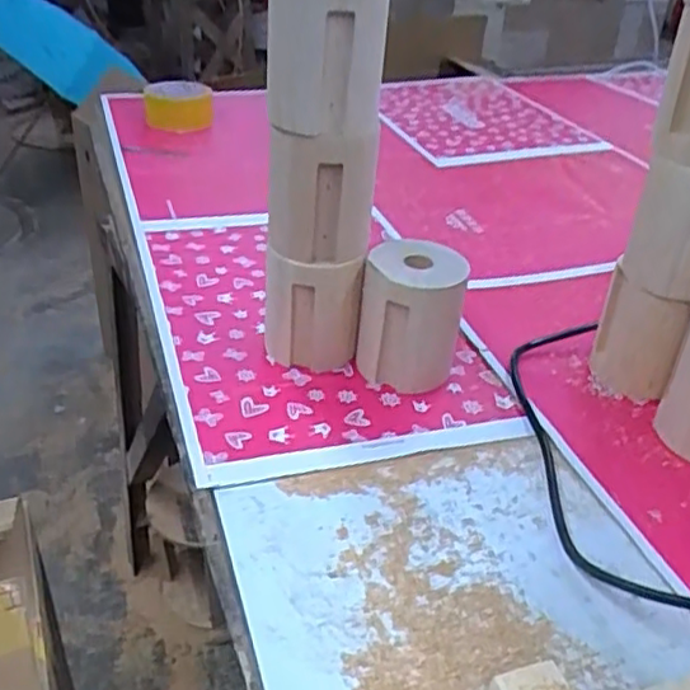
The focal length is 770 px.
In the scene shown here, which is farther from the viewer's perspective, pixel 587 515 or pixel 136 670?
pixel 136 670

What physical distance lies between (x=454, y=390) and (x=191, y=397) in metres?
0.215

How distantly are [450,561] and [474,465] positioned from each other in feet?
0.318

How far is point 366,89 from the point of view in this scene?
55.2cm

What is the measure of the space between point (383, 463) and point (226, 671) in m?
0.755

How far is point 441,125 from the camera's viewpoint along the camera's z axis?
4.217 feet

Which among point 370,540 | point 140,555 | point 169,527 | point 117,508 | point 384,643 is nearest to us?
point 384,643

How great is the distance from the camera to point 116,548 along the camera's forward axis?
1310 mm

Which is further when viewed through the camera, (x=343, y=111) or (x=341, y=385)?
(x=341, y=385)

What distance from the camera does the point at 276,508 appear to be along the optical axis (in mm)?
507

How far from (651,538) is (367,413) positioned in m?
0.218

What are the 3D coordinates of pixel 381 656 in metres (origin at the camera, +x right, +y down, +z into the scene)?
(0.020, 0.171, 0.423)

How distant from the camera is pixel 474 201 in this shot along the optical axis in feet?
3.231

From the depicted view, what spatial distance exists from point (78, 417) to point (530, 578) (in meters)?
1.332

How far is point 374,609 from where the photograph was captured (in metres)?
0.448

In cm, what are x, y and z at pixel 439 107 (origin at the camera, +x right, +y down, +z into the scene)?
(16.9, -42.9, 138.5)

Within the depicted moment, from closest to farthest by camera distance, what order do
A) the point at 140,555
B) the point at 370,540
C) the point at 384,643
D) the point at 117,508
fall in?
the point at 384,643 → the point at 370,540 → the point at 140,555 → the point at 117,508

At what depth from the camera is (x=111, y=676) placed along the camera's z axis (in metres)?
1.135

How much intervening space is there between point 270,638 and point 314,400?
8.50 inches

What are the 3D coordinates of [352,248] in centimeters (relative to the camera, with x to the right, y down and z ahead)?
(0.6, -7.5, 59.3)

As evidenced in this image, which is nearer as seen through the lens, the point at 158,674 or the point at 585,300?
the point at 585,300

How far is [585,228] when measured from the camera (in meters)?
0.929

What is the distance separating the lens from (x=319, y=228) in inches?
23.06
